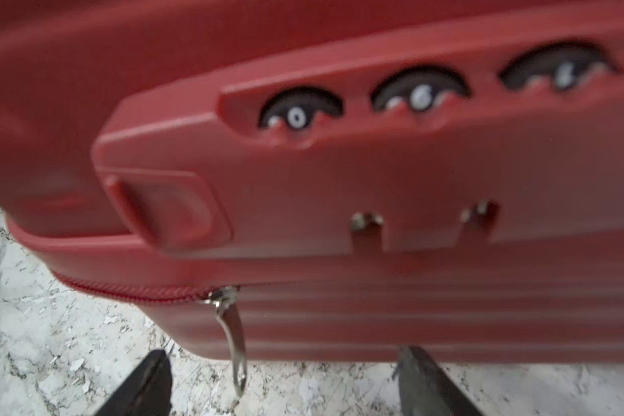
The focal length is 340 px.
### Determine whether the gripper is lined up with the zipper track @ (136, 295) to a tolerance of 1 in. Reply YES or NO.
NO

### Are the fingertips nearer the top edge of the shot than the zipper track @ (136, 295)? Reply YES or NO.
NO

